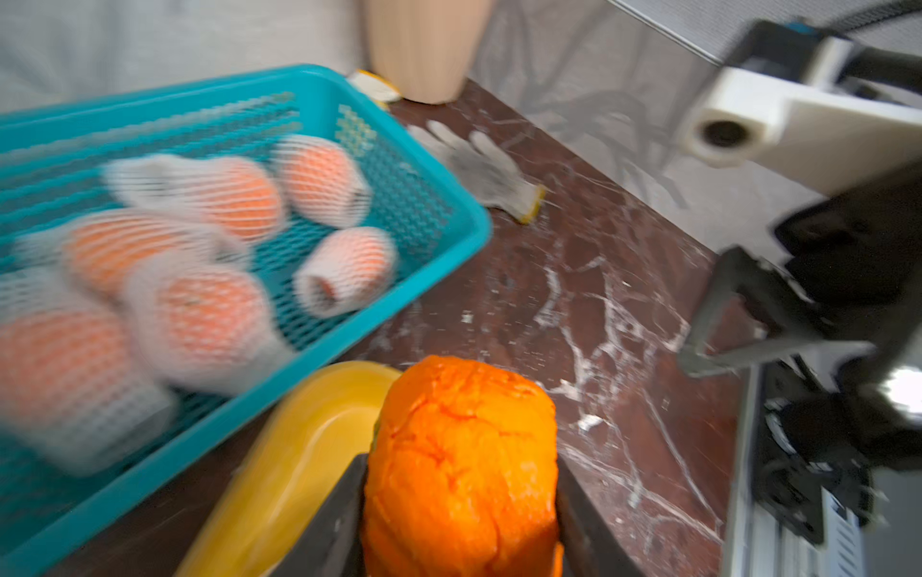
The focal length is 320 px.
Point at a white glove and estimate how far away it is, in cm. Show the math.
Position in the image: (488, 173)
Edges: (430, 120), (534, 215)
Size in the image = √((534 − 430)² + (215 − 120)²) = 141 px
Physical size ≈ 22.2 cm
Distance = focal length × physical size ÷ size in the image = 320 × 22.2 ÷ 141 = 50.4 cm
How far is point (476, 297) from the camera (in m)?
0.371
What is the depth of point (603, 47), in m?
0.548
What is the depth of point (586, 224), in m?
0.491
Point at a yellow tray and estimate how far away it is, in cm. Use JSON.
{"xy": [315, 433], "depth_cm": 25.4}
